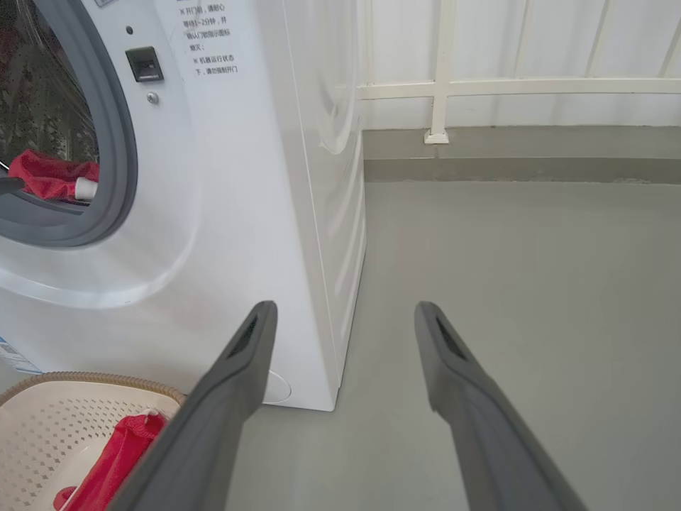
Input: dist the white railing at [519, 85] to the spot at [441, 103]? A rough figure will do.
Output: Measured point to point, the white railing at [519, 85] and the spot at [441, 103] are 193mm apart.
Input: Between the spot at [217, 204] and the spot at [441, 103], which is at greater depth?
Output: Given the spot at [217, 204] and the spot at [441, 103], the farther one from the lens is the spot at [441, 103].
Input: Depth reading at the white railing at [519, 85]? A rough figure will do.
Output: The depth of the white railing at [519, 85] is 876mm.
Input: Give me the range from the camera to the spot at [421, 426]. A rough figure will do.
Output: Relative to the camera, the spot at [421, 426] sits at a depth of 452mm.
Input: distance camera the spot at [179, 235]
A rough figure will do.
Output: In camera coordinates, the spot at [179, 235] has a depth of 312mm.
Input: Estimate the distance from the camera to the spot at [396, 106]. A rough figure will do.
Output: The camera is separated from the spot at [396, 106] by 1001mm.
Input: For this image, determine the depth of the spot at [223, 272]. A rough figure will do.
Output: The camera sees the spot at [223, 272] at a depth of 316mm.
